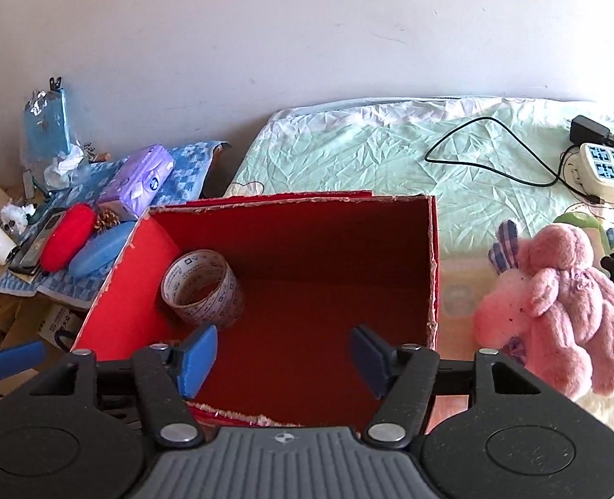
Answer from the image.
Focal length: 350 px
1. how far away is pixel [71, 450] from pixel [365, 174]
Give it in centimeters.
48.9 cm.
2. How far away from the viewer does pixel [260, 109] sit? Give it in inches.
27.4 in.
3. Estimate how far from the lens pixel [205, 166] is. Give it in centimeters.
63.7 cm.
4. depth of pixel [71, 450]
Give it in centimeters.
4.3 cm.
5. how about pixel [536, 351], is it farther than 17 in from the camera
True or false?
False.
